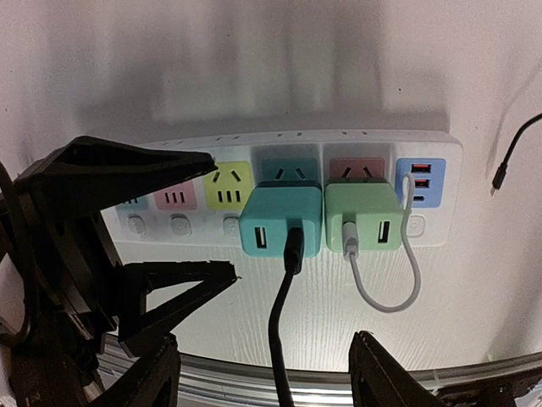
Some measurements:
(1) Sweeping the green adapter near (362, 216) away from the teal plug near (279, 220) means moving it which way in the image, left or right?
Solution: right
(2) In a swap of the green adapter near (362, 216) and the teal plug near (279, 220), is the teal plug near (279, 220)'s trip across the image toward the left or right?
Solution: right
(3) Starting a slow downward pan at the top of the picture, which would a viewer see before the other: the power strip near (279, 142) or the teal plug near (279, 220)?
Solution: the power strip
